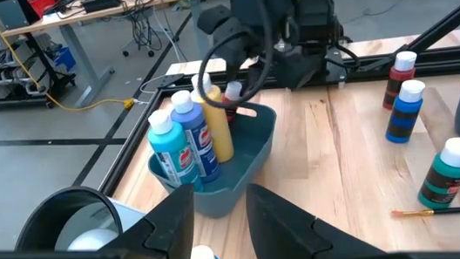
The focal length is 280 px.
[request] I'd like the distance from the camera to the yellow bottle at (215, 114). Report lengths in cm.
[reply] I'd estimate 43.5cm.
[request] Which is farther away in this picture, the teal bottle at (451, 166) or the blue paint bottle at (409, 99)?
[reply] The blue paint bottle, it's more distant.
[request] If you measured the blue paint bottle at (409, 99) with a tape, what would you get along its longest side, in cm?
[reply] It comes to about 10.1cm.
